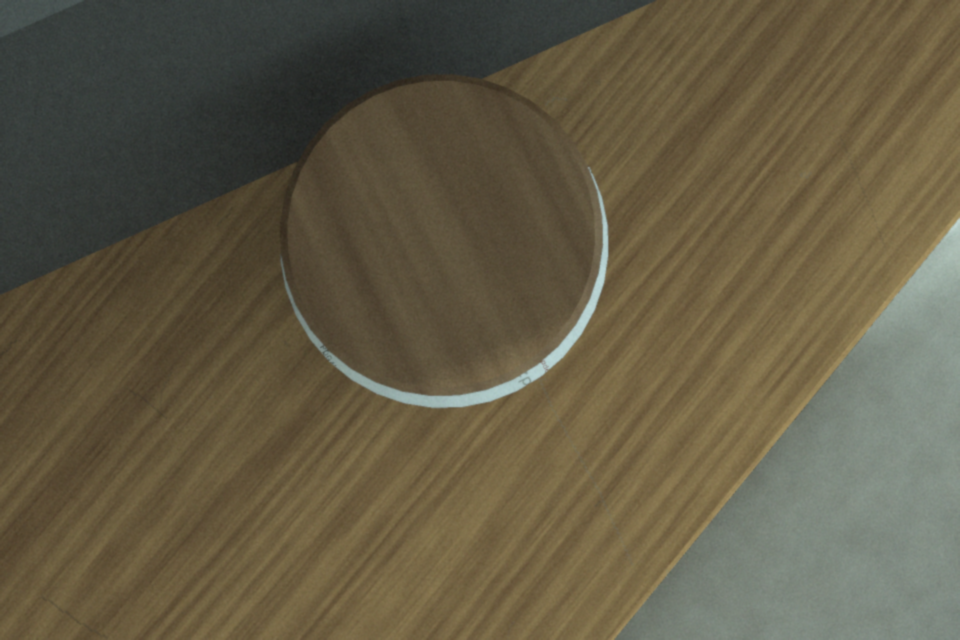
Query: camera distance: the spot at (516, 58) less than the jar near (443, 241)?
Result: no
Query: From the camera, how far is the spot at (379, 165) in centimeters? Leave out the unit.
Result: 25.2
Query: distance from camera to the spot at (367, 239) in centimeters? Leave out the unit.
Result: 25.1
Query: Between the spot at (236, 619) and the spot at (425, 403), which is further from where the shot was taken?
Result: spot at (236, 619)
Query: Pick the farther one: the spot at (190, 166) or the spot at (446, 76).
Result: spot at (190, 166)
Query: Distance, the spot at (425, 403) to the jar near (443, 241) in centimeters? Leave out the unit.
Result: 4.1
